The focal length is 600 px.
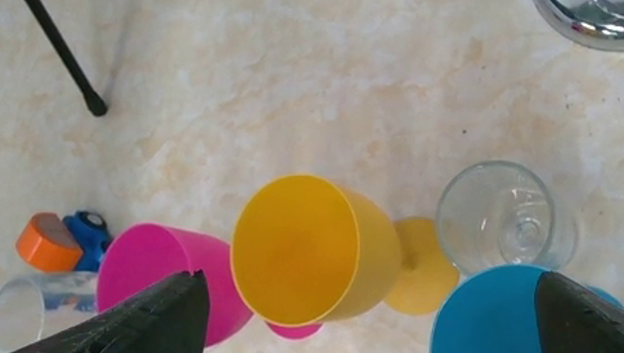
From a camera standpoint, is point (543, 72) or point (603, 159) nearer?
point (603, 159)

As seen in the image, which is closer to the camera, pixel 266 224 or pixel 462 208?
pixel 462 208

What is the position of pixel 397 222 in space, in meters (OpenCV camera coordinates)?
(0.070, 0.036, 0.471)

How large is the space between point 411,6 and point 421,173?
14.5 centimetres

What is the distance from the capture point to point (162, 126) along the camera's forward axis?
0.638 m

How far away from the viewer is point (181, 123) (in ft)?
2.047

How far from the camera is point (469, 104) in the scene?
0.458 m

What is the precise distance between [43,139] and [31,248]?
192 mm

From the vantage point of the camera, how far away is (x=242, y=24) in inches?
23.77

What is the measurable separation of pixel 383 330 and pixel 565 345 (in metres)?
0.355

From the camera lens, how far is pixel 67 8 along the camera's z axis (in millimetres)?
765

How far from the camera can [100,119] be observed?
694 millimetres

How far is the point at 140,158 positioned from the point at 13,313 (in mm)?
251

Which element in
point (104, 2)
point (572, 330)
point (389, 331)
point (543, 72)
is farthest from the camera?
point (104, 2)

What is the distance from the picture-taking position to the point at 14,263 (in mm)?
733

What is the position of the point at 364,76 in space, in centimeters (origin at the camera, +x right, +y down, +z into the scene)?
(4.7, -8.5, 51.6)

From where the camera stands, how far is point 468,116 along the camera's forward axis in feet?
1.499

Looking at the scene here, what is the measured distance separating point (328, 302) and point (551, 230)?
126mm

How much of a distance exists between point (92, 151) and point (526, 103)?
0.476 metres

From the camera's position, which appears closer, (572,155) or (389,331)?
(572,155)

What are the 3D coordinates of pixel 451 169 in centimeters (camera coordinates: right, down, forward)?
(11.0, -0.5, 45.7)

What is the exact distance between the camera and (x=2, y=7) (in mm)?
844

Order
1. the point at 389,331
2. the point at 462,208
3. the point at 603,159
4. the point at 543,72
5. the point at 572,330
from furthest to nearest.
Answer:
1. the point at 389,331
2. the point at 543,72
3. the point at 603,159
4. the point at 462,208
5. the point at 572,330
